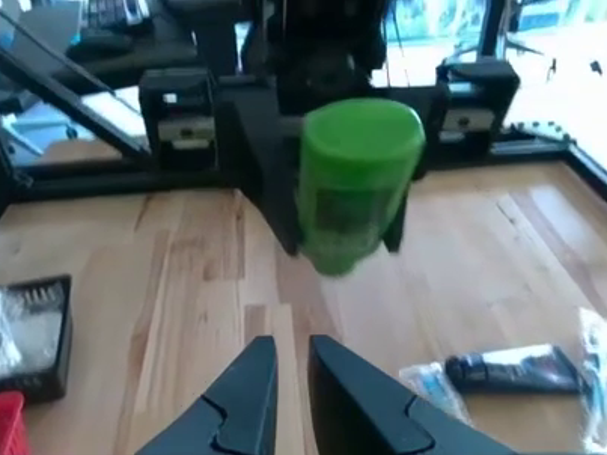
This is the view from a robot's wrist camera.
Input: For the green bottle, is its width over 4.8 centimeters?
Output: No.
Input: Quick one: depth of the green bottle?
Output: The depth is 15.3 centimeters.
